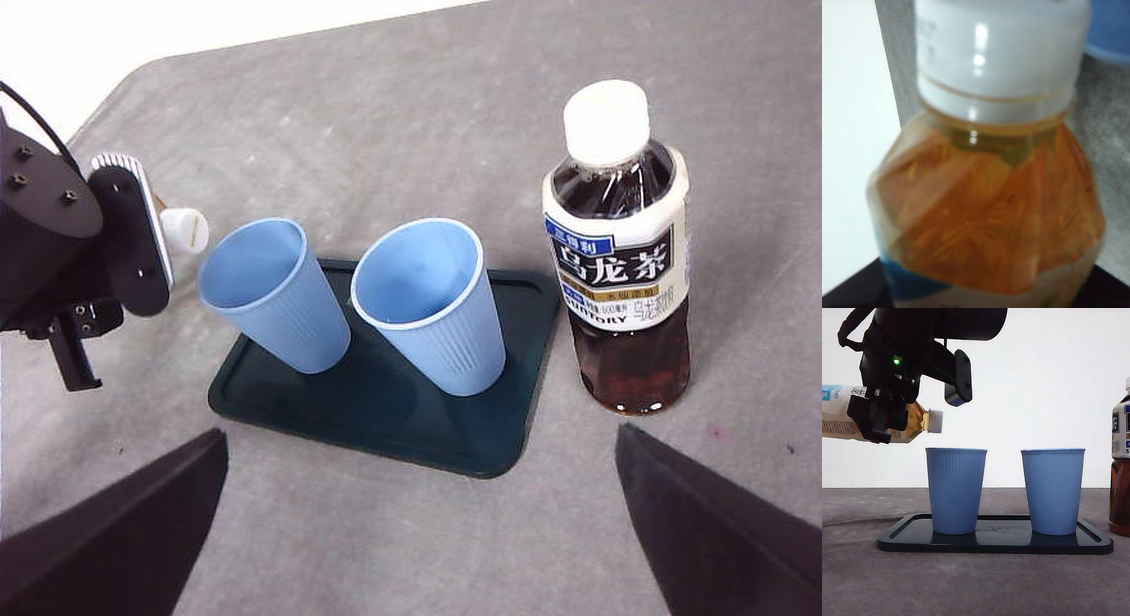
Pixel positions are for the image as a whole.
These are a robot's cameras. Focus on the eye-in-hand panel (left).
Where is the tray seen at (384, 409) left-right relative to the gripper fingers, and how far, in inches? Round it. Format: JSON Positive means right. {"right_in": -1}
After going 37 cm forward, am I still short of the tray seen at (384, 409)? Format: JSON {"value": false}
